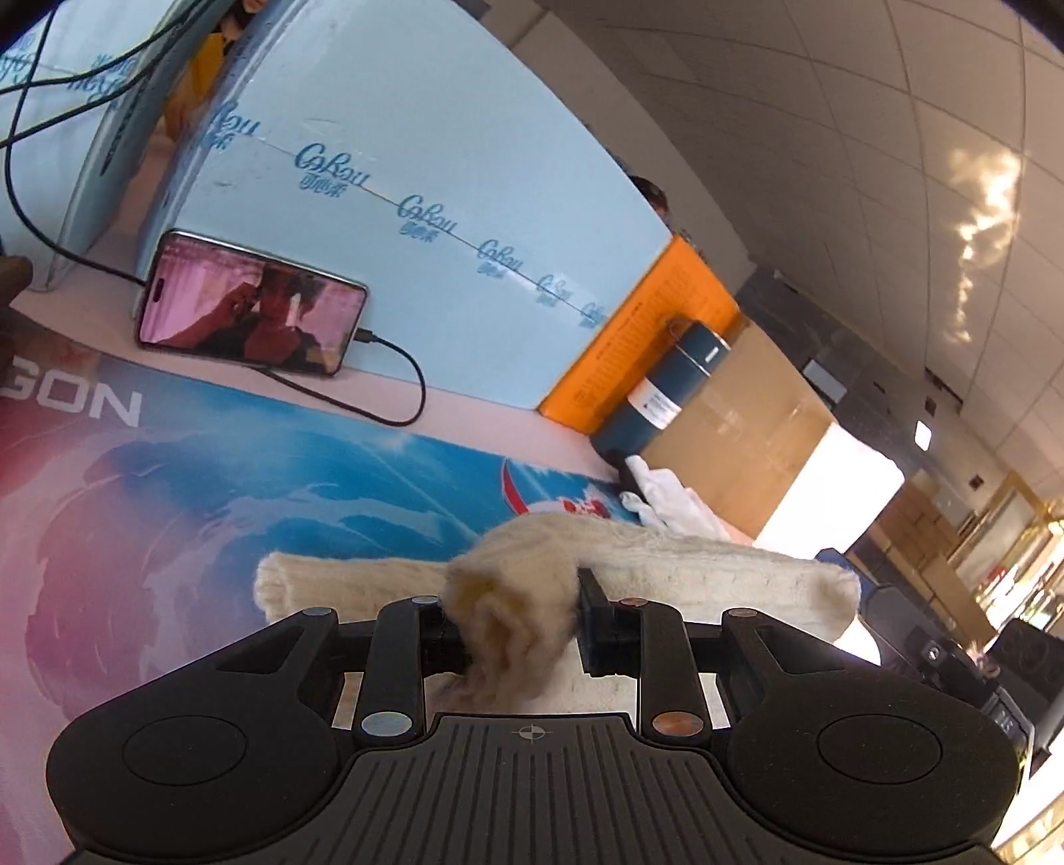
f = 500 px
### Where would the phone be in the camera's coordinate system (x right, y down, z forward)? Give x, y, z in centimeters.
-19.5, -9.7, 25.3

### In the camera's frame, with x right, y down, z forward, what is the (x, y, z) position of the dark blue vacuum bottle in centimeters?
15.7, -7.3, 62.2

